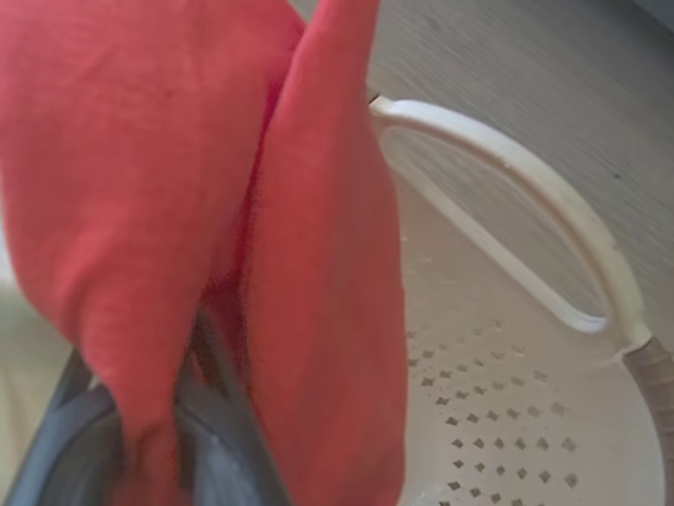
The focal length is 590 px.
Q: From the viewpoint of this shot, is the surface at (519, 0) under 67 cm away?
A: Yes.
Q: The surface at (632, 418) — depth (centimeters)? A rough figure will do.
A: About 21 cm.
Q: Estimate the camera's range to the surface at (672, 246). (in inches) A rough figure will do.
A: About 16 in.
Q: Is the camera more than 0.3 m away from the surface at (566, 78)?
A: Yes.
